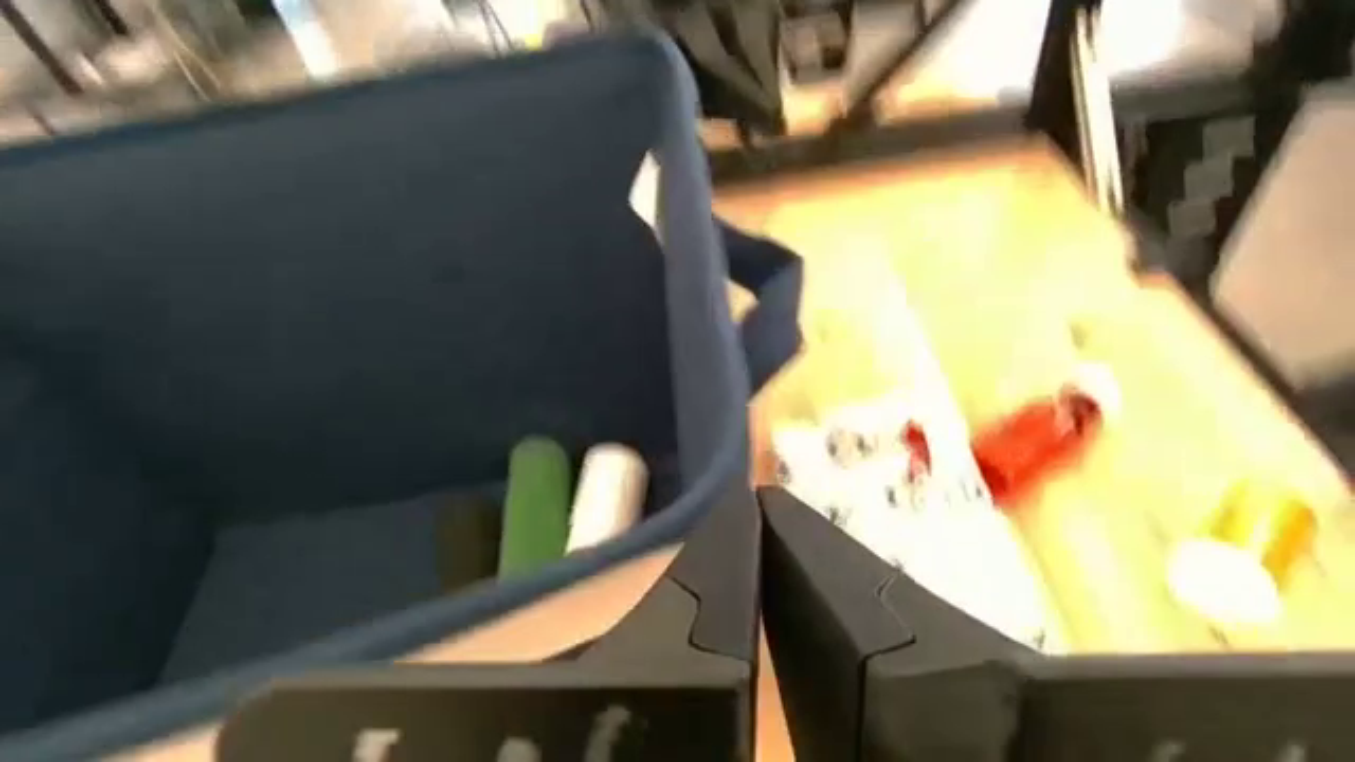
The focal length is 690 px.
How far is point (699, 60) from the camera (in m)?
0.347
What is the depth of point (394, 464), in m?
0.436
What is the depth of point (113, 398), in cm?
37.1
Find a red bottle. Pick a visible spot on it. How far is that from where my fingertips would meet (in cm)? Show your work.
Where the fingertips would meet: pixel (746, 507), depth ≈ 11.0 cm
Red bottle: pixel (1038, 441), depth ≈ 38.5 cm
Ahead = object depth − fingertip depth = 38.5 − 11.0 = 27.5 cm
Right of the fingertips ≈ 19.1 cm
Down from the fingertips ≈ 1.1 cm
Straight-line distance = √(ahead² + right² + down²) = √(27.5² + 19.1² + 1.1²) = 33.5 cm
